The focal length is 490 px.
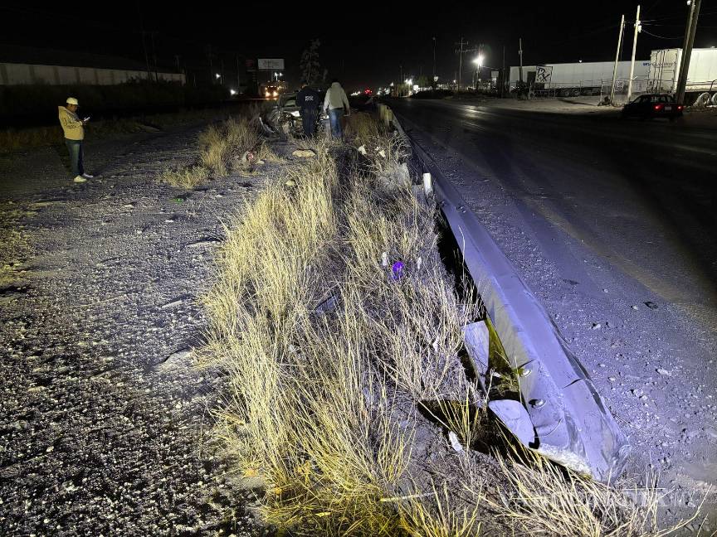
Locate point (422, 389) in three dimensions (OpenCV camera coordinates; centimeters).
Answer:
(39, 73, 292)

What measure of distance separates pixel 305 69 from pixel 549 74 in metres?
34.4

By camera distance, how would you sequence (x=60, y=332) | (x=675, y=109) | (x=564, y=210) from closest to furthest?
(x=60, y=332), (x=564, y=210), (x=675, y=109)

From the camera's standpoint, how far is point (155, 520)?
7.20 feet

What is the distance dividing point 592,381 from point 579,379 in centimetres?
51

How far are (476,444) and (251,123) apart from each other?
17507 mm

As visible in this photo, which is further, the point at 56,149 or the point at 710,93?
the point at 710,93

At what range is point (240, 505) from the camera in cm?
224

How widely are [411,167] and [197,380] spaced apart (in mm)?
5412

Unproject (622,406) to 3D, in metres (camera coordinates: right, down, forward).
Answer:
(1.53, 0.80, 2.81)

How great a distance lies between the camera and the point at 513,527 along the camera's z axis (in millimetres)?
2021

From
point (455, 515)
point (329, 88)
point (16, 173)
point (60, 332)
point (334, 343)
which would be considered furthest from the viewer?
point (329, 88)

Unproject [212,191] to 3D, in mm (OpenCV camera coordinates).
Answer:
(-2711, -1436, 9008)

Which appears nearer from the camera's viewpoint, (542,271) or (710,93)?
(542,271)

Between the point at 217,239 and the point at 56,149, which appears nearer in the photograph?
the point at 217,239

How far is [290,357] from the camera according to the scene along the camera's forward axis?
3.15 m

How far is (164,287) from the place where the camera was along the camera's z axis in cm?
470

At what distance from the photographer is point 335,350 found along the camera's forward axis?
306 cm

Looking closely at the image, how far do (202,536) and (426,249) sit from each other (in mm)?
3059

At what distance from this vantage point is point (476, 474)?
2.31m

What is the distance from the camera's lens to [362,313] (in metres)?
3.26

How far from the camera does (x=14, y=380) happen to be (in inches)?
127

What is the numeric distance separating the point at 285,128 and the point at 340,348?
15.3 m
